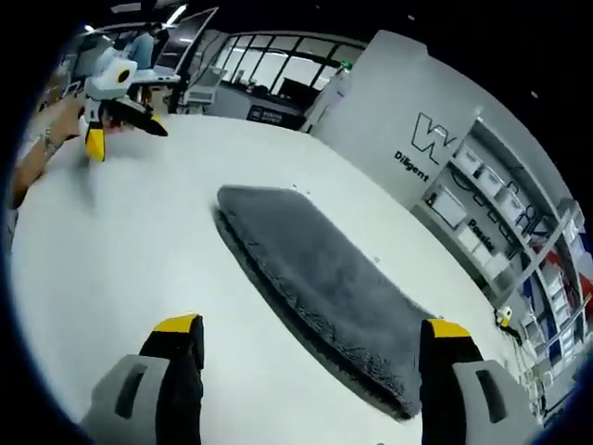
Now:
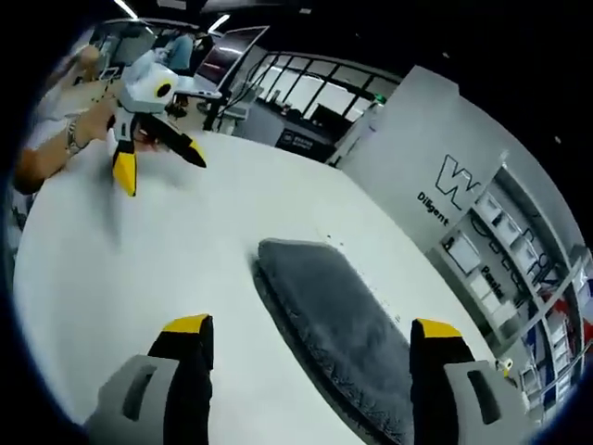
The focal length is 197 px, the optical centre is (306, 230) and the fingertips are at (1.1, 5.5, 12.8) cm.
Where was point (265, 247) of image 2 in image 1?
[223, 192]
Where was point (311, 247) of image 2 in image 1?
[273, 190]
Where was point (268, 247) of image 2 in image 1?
[226, 191]
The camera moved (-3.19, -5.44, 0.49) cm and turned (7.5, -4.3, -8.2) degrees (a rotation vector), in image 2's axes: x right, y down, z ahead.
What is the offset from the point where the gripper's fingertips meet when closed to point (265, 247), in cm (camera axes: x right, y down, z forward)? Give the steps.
In image 1: (223, 192)
Lens distortion: too large to triangulate
Depth by eye ≈ 25.4 cm
Right of the camera ≈ -5.4 cm
Down from the camera ≈ 2.3 cm
Offset = (right, down, depth) − fingertips = (-5.4, 2.3, 25.4) − (1.1, 5.5, 12.8) = (-6.5, -3.2, 12.6) cm
Between the fingers? no
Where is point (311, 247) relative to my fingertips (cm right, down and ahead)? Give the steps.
In image 1: (273, 190)
Lens distortion: small
Without the rotation = (273, 190) rotated by (-7.5, 4.3, 8.2) degrees = (293, 213)
Shift in y = 213 − 247 = -34 px
Pixels from centre = 213 − 230 = -17 px
Depth = (focal length × move down − pixels from centre × move ahead) ÷ shift = (197 × (-5.44) − (-17) × 0.49) ÷ (-34) = (-1071.68 − (-8.33)) ÷ (-34) = -1063.35 ÷ (-34) = 31.3 cm
Right of the camera = (x − centre x) × depth ÷ focal length = (311 − 306) × 31.3 ÷ 197 = 0.8 cm
Down from the camera = (y − centre y) × depth ÷ focal length = (247 − 230) × 31.3 ÷ 197 = 2.7 cm
Offset = (right, down, depth) − fingertips = (0.8, 2.7, 31.3) − (1.1, 5.5, 12.8) = (-0.3, -2.8, 18.5) cm
Between the fingers? no
